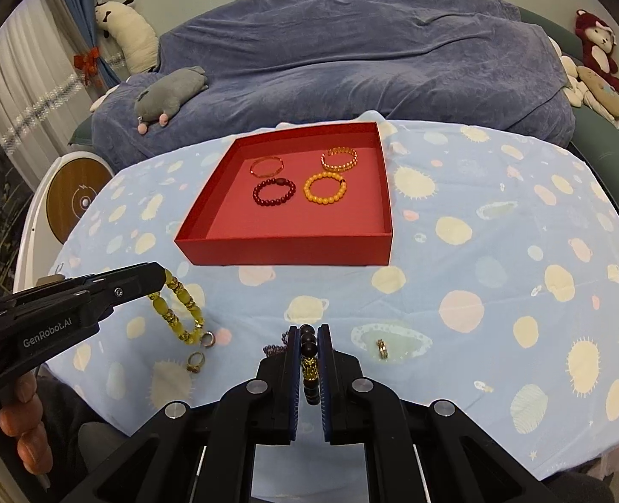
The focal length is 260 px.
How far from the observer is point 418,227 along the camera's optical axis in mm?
291

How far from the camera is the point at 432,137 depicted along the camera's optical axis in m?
0.409

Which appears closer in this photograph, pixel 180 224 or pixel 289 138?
pixel 180 224

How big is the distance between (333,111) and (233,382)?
0.878m

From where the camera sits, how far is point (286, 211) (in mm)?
347

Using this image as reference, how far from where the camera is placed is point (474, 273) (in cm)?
24.0

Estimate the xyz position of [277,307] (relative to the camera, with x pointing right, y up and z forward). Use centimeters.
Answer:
(-3.2, -5.7, 26.1)

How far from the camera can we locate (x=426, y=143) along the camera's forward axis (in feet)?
1.314

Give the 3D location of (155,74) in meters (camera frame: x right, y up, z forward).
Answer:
(-0.933, 1.106, 1.145)

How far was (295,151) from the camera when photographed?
43.2cm

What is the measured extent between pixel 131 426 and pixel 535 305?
0.461m

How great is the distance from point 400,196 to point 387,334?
18.1 centimetres

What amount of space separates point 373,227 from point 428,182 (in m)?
0.121

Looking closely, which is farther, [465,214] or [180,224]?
[180,224]

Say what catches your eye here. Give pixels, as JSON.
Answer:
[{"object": "dark bead bracelet", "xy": [309, 350]}]

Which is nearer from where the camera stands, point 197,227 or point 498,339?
point 498,339

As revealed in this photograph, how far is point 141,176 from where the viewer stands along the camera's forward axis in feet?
1.790

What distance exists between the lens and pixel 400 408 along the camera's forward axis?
6.4 cm
